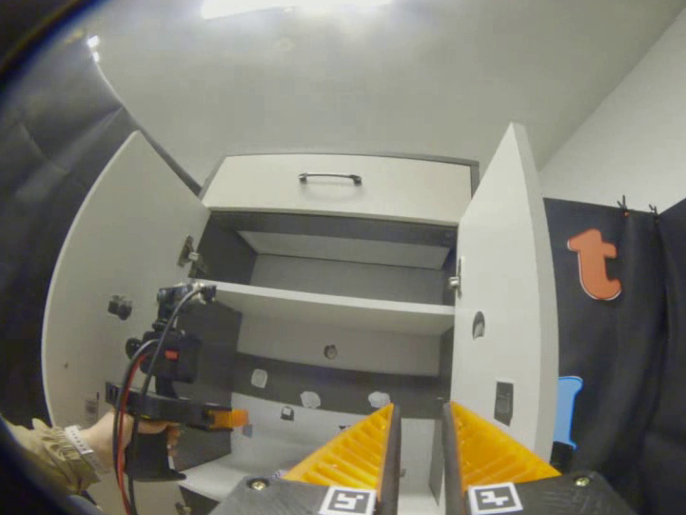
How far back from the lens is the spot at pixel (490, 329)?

~23.8 centimetres

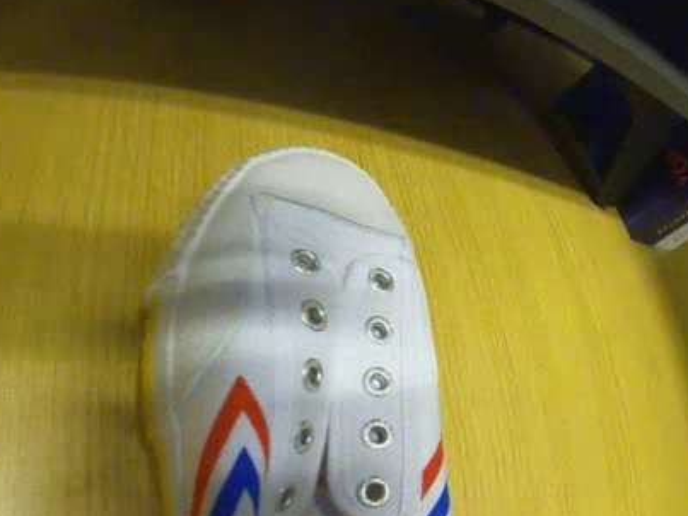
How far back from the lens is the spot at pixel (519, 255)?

~29.5 centimetres

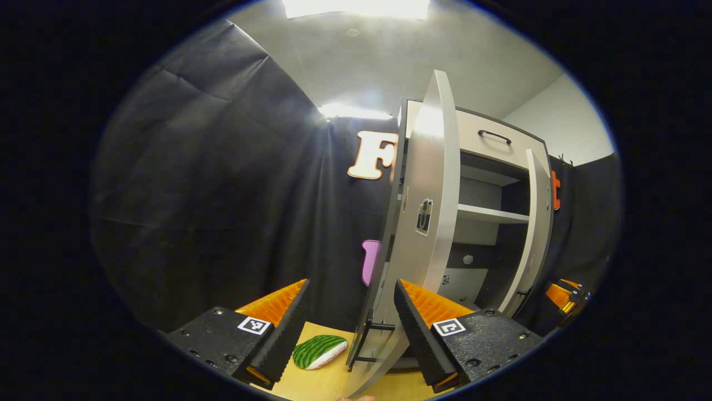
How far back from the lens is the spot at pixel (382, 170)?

~98.0 centimetres

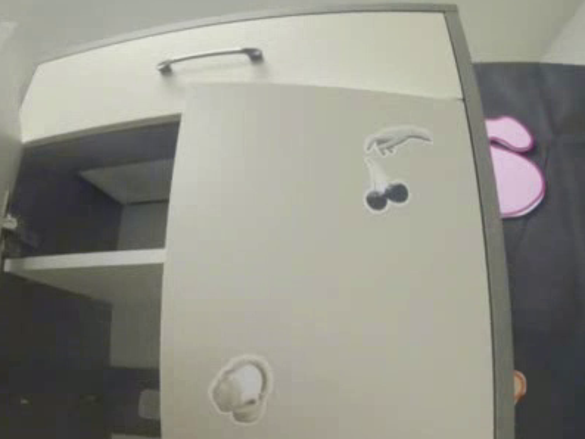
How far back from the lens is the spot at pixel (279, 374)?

~30.6 centimetres

